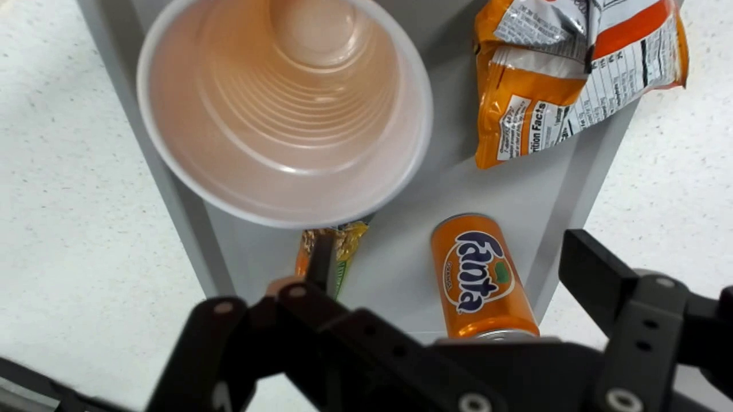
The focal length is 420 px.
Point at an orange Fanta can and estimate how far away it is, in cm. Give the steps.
Pixel: (480, 274)
Endpoints: (438, 287), (516, 270)
Size in pixels = √((516 - 438)² + (287 - 270)²) = 80 px
Physical size ≈ 5.3 cm
Depth = focal length · physical size / size in pixels = 420 · 5.3 / 80 = 27.8 cm
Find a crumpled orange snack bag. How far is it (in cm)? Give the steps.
Pixel: (532, 103)
Endpoints: (477, 84), (685, 81)
Size in pixels = √((685 - 477)² + (84 - 81)²) = 208 px
Physical size ≈ 10.8 cm
Depth = focal length · physical size / size in pixels = 420 · 10.8 / 208 = 21.8 cm
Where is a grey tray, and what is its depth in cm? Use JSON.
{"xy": [401, 269], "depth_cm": 36.7}
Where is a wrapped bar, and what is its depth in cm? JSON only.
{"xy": [349, 240], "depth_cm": 31.2}
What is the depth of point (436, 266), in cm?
31.3
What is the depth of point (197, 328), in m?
0.10
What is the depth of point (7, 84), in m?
0.25
